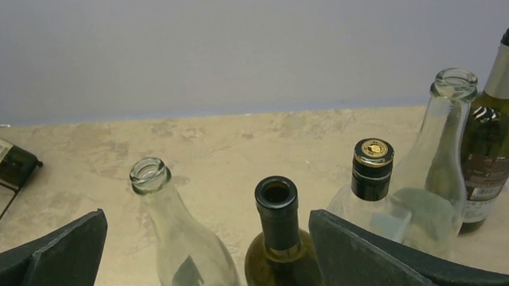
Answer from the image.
- The green labelled bottle near column 281, row 267: left or right of the hand?
- right
- Along the viewing direction, how far away is the green labelled bottle near column 281, row 267?
- approximately 28.3 cm
